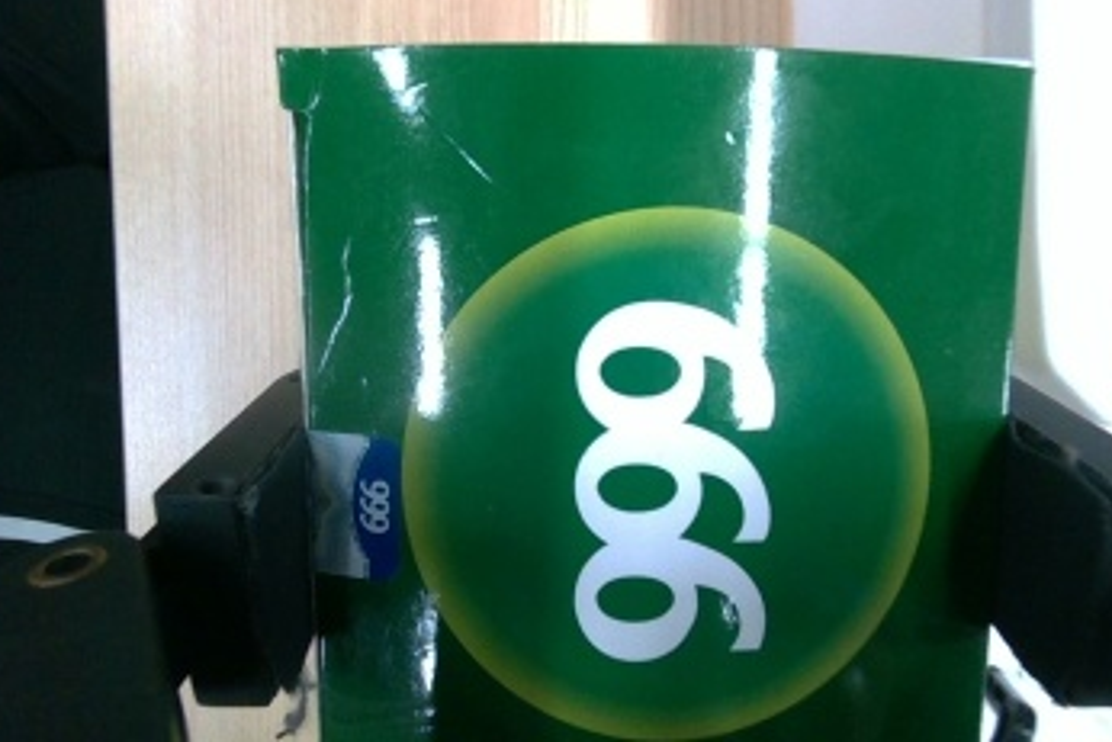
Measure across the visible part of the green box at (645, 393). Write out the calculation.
Real size ≈ 7.7 cm
Endpoints: (306, 393), (1004, 393)
Size in the image = 1004 − 306 = 698 px
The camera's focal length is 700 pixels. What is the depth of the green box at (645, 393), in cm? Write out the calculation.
Depth = focal length × real size ÷ size in the image = 700 × 7.7 ÷ 698 = 7.7 cm
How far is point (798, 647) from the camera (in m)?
0.079
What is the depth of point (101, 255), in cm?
34.6
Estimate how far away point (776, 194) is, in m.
0.071
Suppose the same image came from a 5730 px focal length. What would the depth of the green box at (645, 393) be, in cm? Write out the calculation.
Depth = focal length × real size ÷ size in the image = 5730 × 7.7 ÷ 698 = 63.2 cm
